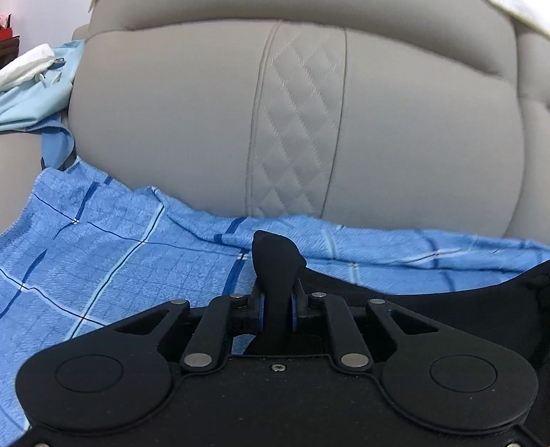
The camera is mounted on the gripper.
i need the depth for the point at [326, 102]
Round it. -> 0.22 m
Where along the depth axis is the point at [430, 72], counting from the camera? Round it. -> 0.21 m
Tell me if the blue checked bedsheet @ [100, 257] is beyond 0.4 m from the camera. -> No
